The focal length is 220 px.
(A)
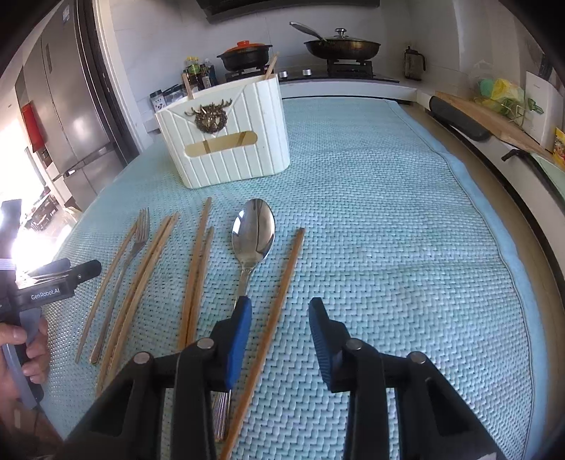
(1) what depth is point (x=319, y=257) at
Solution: 177mm.
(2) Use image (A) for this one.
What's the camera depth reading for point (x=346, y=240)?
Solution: It's 184mm away.
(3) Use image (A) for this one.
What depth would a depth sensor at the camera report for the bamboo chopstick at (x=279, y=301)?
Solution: Looks like 154mm.
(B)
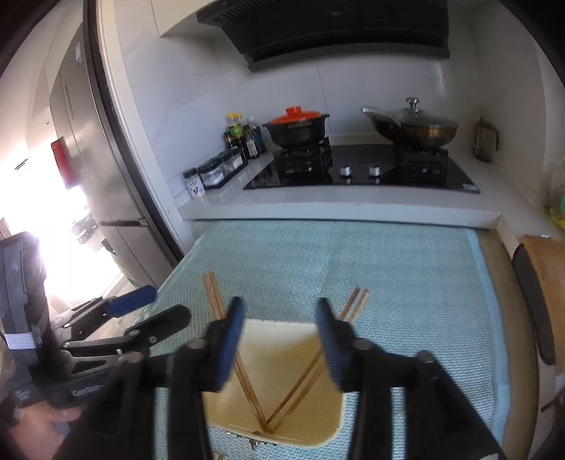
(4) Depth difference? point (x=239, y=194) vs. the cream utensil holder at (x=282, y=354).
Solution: My estimate is 450mm.
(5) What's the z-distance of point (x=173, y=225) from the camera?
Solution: About 722mm from the camera.
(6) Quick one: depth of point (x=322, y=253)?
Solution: Point (x=322, y=253) sits about 460mm away.
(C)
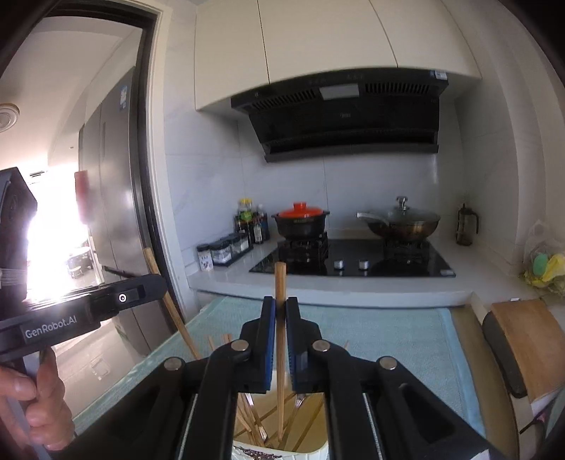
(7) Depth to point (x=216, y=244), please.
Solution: Approximately 881mm.
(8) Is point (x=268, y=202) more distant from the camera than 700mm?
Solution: yep
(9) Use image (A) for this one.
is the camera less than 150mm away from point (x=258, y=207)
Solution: nope
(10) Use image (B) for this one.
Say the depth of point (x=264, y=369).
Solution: I'd estimate 238mm.
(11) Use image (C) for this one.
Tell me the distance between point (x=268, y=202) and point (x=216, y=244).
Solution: About 451mm apart.
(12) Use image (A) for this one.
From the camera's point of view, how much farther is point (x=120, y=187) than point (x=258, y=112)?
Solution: 174mm farther.
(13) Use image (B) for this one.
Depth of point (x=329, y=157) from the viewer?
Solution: Roughly 755mm.
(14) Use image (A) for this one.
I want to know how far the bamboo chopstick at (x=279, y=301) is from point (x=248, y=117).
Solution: Somewhere around 194mm.
